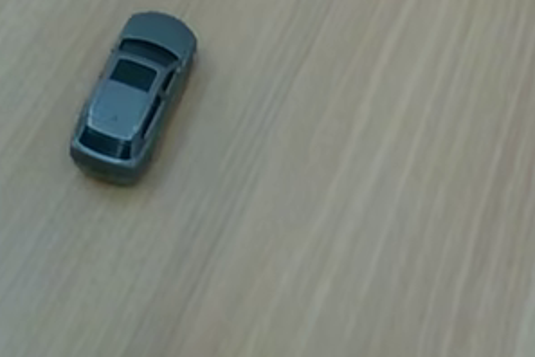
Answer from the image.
How wide must the gripper open to fit around the small dark grey car, in cm? Use a full sentence. Answer: A grasp on the small dark grey car requires a jaw opening of about 2.4 centimeters.
What's the depth to the small dark grey car, in cm? Use a full sentence. Answer: From the lens, the small dark grey car is about 23.1 centimeters away.
